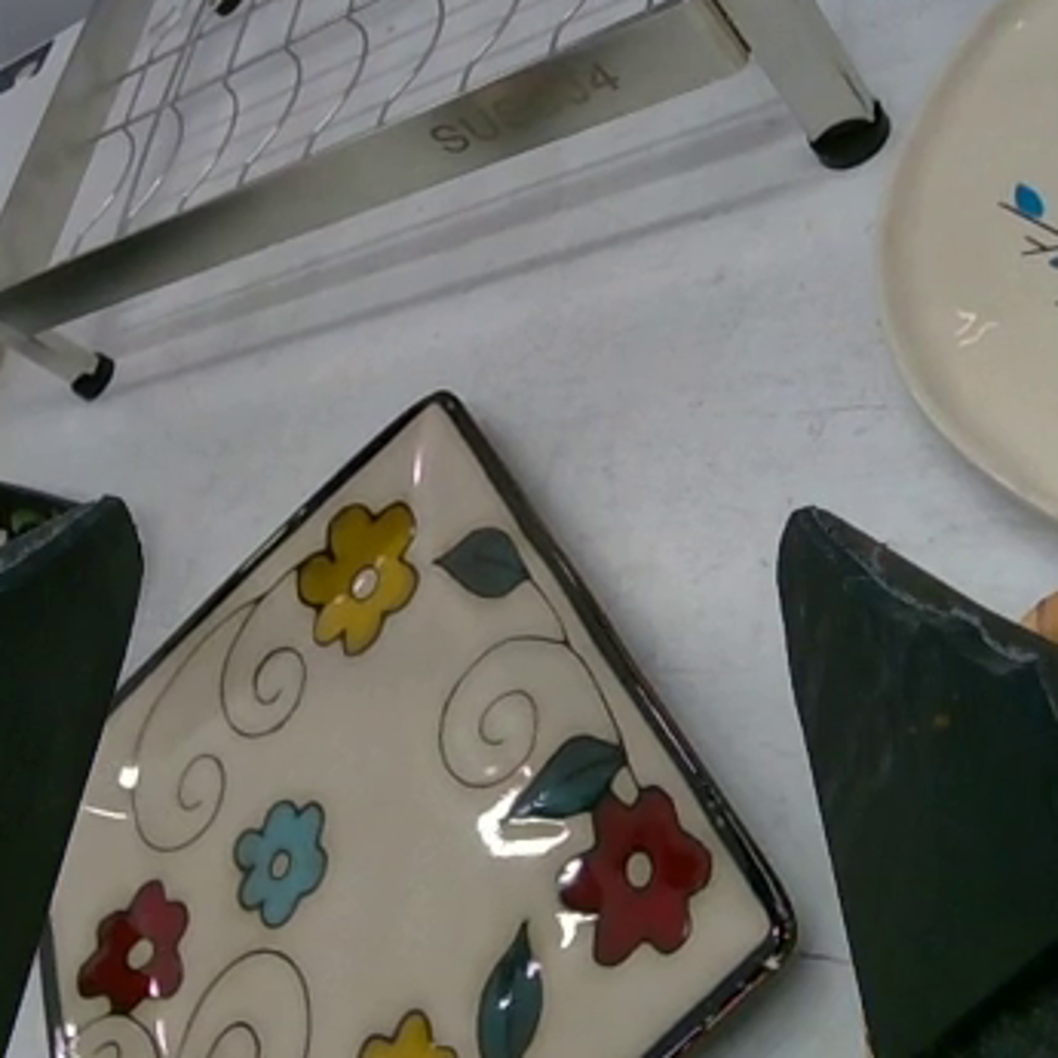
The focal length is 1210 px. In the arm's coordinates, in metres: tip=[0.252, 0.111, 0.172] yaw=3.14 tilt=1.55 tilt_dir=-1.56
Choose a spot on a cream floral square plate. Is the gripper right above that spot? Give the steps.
Cream floral square plate: pixel (406, 860)
Going straight down, the gripper lands at: (912, 841)
Offset right in the image ≈ -0.136 m
Offset up in the image ≈ 0.021 m
Image right, in the arm's axes = (cos(yaw), sin(yaw)) = (cos(3.14), sin(3.14)) = (-1.000, 0.002)
Image up, in the arm's axes = (-sin(yaw), cos(yaw)) = (-0.002, -1.000)
Move = offset right · image right + offset up · image up = -0.136 · (-1.000, 0.002) + 0.021 · (-0.002, -1.000) = (0.136, -0.021) m
Target = tip + move = (0.252, 0.111) + (0.136, -0.021) = (0.388, 0.090) m
Length of the move = √(0.136² + (-0.021)²) = 0.138 m
Lined up (within 0.02 m)? 0.138 ≥ 0.02, so no
